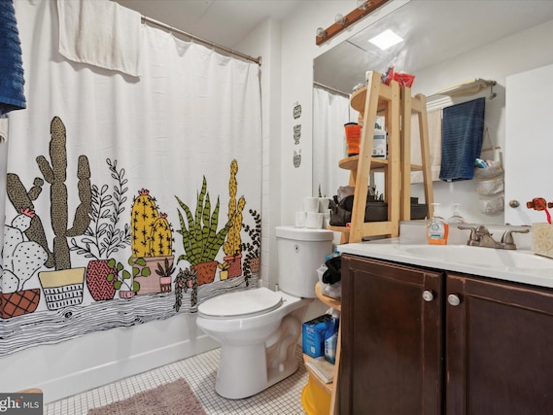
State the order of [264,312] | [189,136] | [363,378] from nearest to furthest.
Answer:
[363,378] < [264,312] < [189,136]

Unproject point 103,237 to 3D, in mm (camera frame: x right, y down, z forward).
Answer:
(-959, 168, 1538)

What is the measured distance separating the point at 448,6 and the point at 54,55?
192 cm

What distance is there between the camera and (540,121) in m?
0.92

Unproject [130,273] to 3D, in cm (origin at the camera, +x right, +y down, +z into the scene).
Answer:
(-85, 39, 161)

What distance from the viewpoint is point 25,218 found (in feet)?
4.42

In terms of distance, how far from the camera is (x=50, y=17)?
55.7 inches

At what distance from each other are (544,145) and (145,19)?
213cm

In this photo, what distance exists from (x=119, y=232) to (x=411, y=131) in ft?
5.45

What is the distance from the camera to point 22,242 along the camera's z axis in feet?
4.39

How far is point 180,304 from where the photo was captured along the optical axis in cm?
176

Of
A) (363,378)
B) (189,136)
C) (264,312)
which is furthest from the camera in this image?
(189,136)

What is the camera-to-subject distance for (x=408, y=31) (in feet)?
4.27

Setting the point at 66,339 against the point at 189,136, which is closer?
the point at 66,339

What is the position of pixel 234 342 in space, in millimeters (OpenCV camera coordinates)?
(-205, 675, 1353)

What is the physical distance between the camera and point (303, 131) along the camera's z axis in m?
1.88

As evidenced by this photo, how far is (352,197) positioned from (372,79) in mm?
509

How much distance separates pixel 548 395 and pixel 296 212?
1.39m

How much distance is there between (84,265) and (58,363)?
19.7 inches

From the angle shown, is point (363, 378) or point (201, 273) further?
point (201, 273)

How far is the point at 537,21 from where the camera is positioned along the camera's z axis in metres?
0.92

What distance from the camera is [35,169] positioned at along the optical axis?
4.51 ft

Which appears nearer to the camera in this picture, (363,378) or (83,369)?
(363,378)
